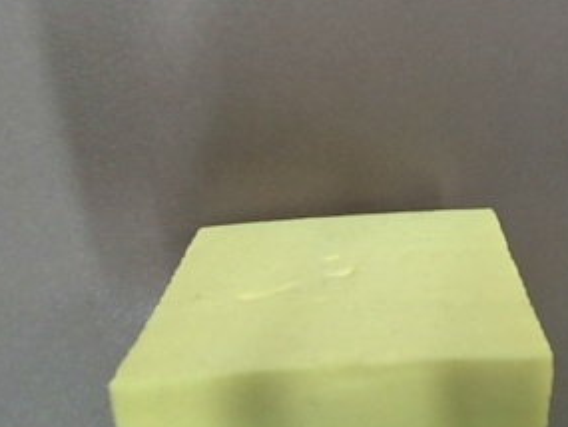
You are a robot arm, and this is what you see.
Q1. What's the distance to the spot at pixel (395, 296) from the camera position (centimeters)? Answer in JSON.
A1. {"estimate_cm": 12.1}

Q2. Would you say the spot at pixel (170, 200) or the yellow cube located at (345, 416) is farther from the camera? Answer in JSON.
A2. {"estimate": "spot at pixel (170, 200)"}

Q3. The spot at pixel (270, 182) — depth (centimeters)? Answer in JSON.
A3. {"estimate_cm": 16.6}

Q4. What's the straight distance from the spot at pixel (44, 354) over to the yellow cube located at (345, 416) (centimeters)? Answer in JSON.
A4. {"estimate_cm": 9.6}

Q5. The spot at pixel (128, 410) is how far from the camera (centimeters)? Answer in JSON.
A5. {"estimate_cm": 10.9}

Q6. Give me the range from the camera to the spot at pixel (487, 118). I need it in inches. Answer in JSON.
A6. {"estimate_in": 6.3}

